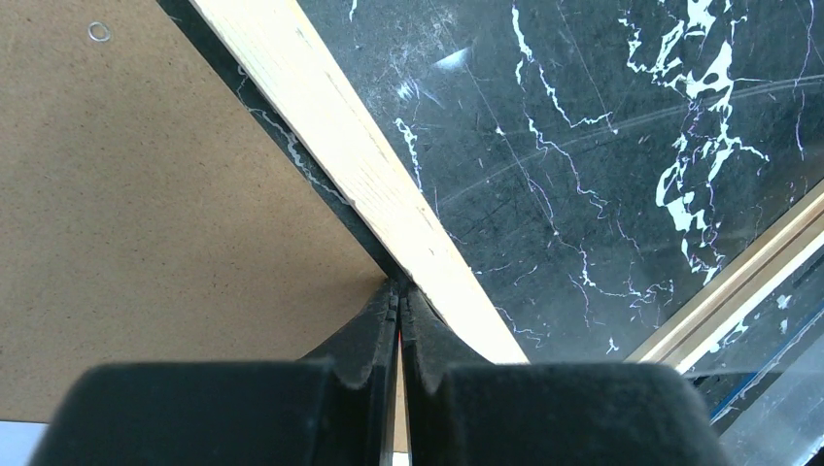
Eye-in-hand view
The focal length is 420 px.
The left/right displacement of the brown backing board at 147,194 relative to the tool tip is 2.4 inches to the left.
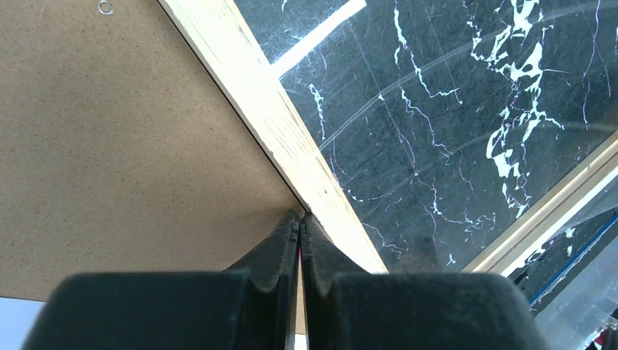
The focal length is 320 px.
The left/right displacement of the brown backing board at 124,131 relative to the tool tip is 2.2 inches to the left.
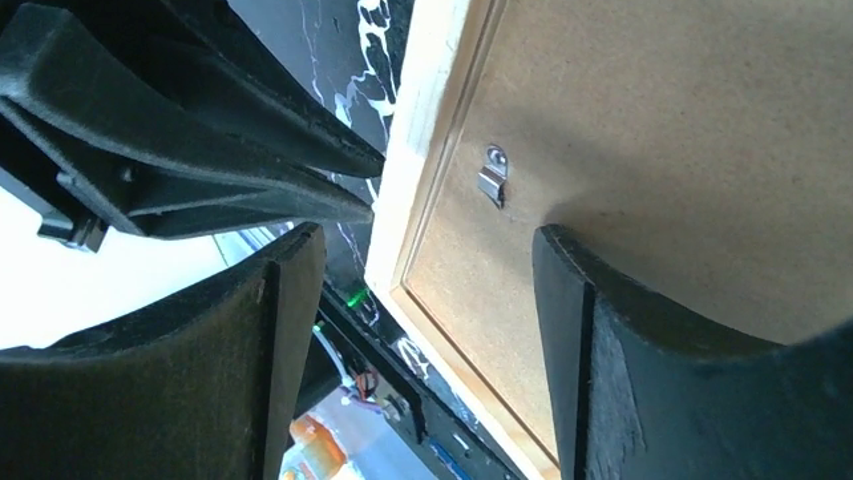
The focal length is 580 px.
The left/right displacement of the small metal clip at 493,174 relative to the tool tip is 0.7 inches to the right.
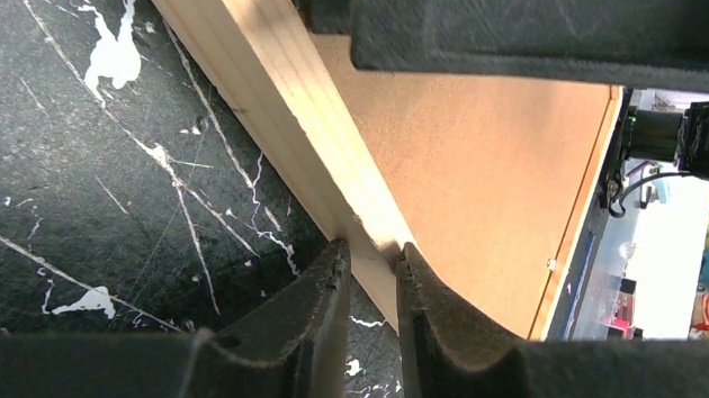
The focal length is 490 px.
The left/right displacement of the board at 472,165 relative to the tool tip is 1.7 inches to the right.
